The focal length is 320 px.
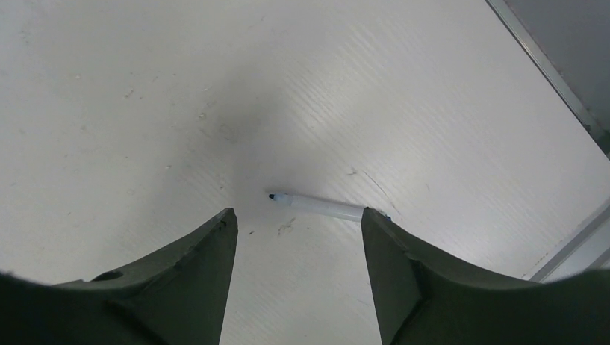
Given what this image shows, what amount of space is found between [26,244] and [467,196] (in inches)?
12.64

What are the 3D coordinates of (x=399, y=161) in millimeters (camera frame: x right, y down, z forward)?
(67, -8, 229)

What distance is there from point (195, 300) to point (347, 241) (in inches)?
6.30

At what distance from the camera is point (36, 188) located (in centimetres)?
21.9

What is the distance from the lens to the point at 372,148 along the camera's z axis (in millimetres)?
225

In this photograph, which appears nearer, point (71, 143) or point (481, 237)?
point (71, 143)

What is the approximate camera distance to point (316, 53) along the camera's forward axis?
0.695 feet

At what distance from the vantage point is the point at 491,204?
0.245 metres

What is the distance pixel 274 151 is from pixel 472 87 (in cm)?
14.5

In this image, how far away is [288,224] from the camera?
0.230 m

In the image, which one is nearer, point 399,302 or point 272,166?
point 399,302

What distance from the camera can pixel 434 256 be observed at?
89mm

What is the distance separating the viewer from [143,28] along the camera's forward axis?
0.690 ft

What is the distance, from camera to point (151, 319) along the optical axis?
64 mm

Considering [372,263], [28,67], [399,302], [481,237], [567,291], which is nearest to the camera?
[567,291]

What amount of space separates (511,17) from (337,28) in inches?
4.76

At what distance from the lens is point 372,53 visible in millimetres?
215

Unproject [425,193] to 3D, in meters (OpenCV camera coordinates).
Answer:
(0.089, 0.016, 0.238)

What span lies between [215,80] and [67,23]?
0.099 m

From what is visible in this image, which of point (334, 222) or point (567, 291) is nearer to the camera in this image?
point (567, 291)

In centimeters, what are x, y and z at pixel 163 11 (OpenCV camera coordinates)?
(-9.3, -10.5, 21.0)

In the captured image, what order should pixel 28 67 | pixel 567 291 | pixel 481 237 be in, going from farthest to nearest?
pixel 481 237 > pixel 28 67 > pixel 567 291
